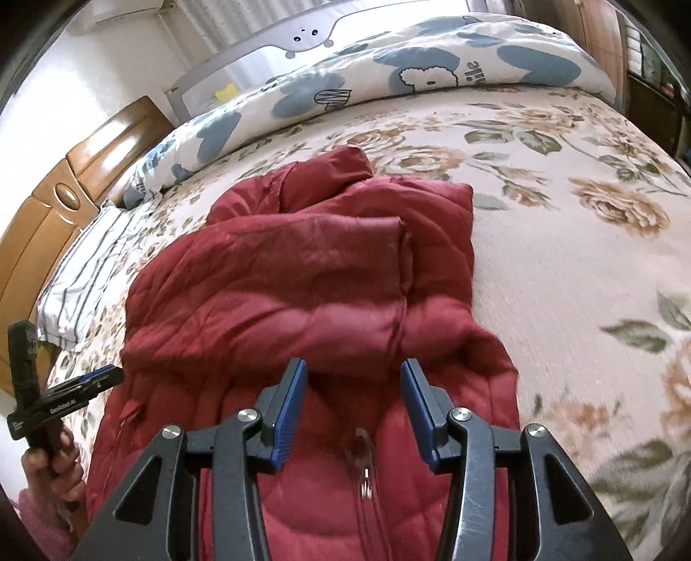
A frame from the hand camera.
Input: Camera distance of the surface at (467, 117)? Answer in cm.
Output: It's 39.8 cm away.
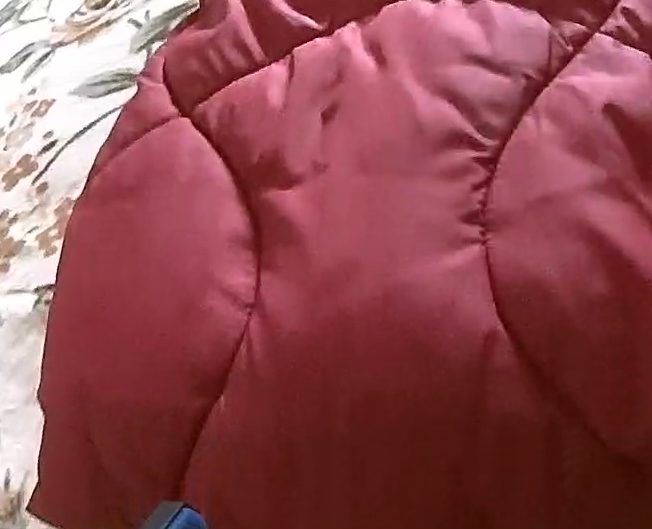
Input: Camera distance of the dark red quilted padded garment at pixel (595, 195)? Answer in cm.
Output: It's 13.3 cm away.
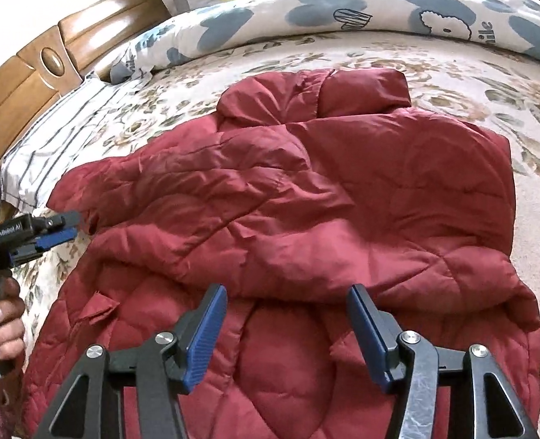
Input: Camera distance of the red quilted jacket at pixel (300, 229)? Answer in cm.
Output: It's 17.5 cm away.
